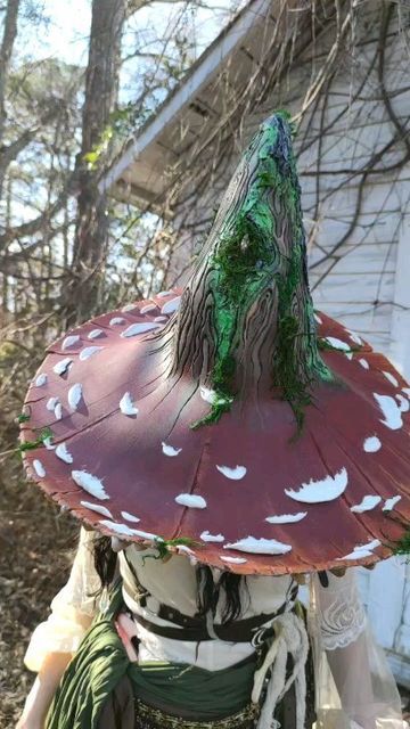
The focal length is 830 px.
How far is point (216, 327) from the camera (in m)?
1.018
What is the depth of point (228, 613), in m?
1.135
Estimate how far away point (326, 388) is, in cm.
109.3
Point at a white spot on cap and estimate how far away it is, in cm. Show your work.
Pixel: (260, 546)
Endpoints: (224, 545), (290, 548)
Size in pixels = √((290 - 224)² + (548 - 545)²) = 66 px
Actual size ≈ 7.2 cm
Depth = focal length · actual size / size in pixels = 830 · 7.2 / 66 = 90.5 cm
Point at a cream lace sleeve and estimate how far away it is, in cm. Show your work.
Pixel: (67, 609)
Endpoints: (38, 670), (93, 532)
Size in pixels = √((93 - 38)² + (670 - 532)²) = 149 px
Actual size ≈ 23.3 cm
Depth = focal length · actual size / size in pixels = 830 · 23.3 / 149 = 129.8 cm
